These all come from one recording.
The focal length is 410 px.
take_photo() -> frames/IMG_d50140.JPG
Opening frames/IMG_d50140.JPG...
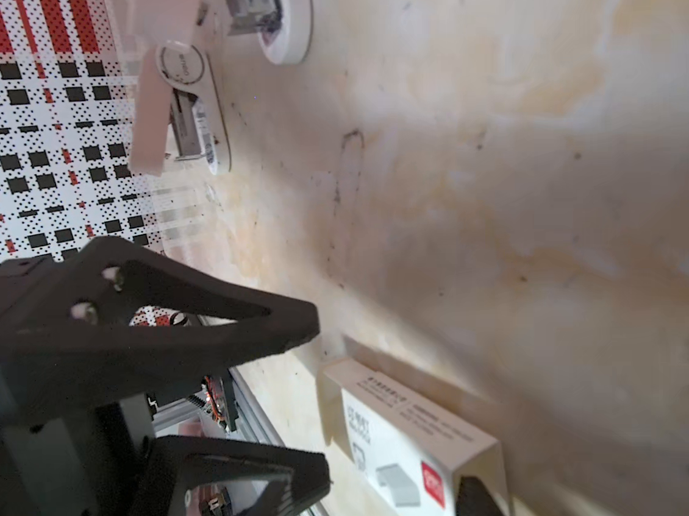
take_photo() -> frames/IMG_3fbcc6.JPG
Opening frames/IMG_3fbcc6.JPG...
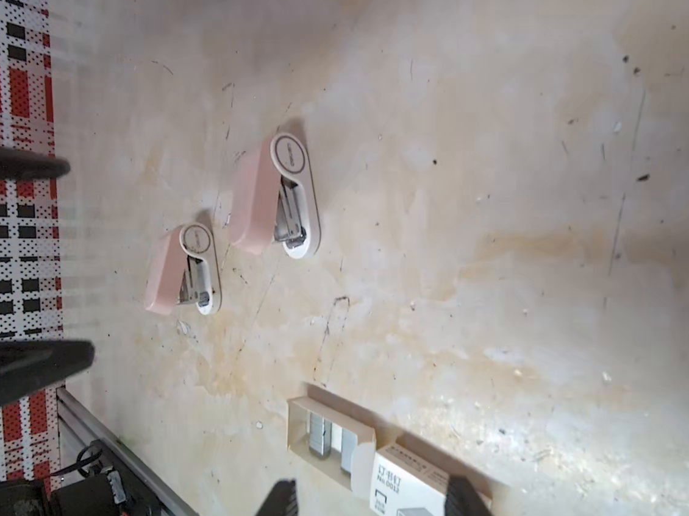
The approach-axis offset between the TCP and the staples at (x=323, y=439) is 0.112 m.
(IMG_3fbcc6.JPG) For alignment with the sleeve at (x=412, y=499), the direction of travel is right.
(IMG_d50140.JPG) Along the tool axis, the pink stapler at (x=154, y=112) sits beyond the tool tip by 0.165 m.
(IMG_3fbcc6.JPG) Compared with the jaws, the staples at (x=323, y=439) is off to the left.
